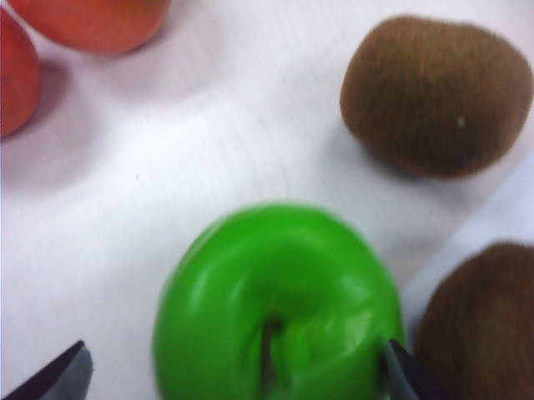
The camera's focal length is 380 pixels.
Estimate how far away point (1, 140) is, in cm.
20.4
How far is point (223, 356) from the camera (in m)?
0.10
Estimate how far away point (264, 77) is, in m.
0.20
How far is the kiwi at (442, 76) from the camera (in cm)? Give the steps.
Actual size ≈ 6.0 cm
Opposite edges: (410, 173), (460, 23)
Size in the image = √((460 - 410)² + (173 - 23)²) = 158 px
Distance from the camera = focal length · actual size / size in the image = 380 · 6.0 / 158 = 14.4 cm
